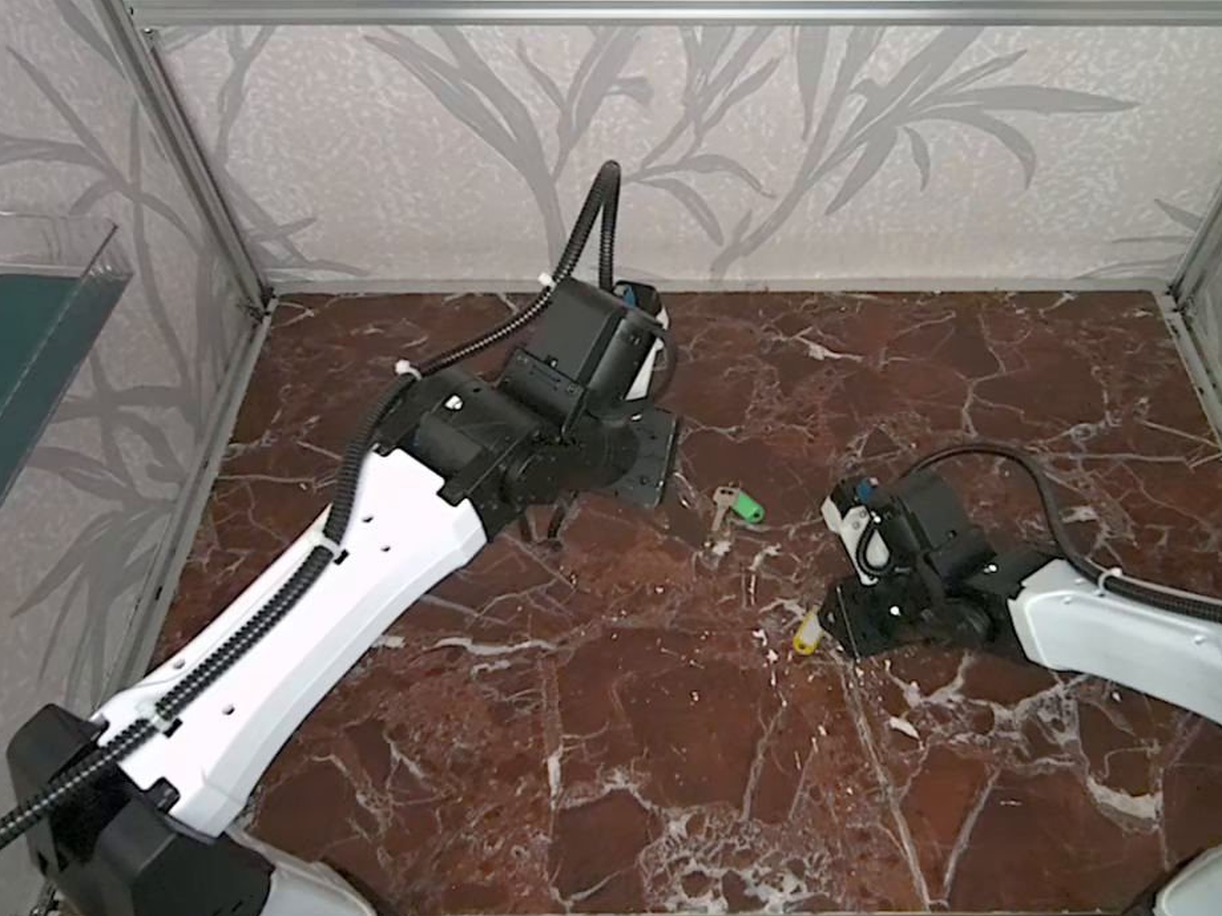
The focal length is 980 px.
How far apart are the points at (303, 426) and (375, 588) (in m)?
0.701
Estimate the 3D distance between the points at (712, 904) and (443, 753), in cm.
26.7
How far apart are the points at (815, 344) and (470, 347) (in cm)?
68.8
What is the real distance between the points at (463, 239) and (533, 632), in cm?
51.5
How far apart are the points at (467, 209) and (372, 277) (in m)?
0.179
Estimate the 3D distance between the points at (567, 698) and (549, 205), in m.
0.583
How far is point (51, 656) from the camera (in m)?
0.888
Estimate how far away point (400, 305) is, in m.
1.233
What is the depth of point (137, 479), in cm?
102.8
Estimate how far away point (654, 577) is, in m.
0.984
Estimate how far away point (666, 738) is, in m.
0.885
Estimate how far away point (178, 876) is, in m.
0.404
